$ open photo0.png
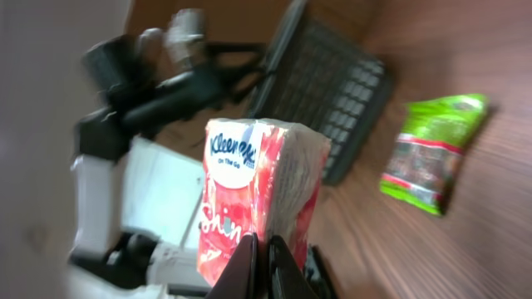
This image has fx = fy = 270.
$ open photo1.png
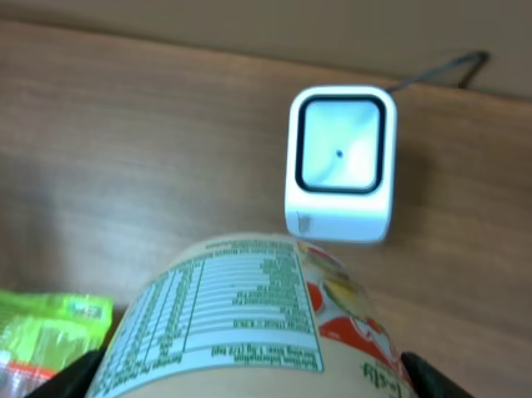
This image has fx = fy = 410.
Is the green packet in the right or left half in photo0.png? Right.
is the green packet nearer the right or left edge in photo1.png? Left.
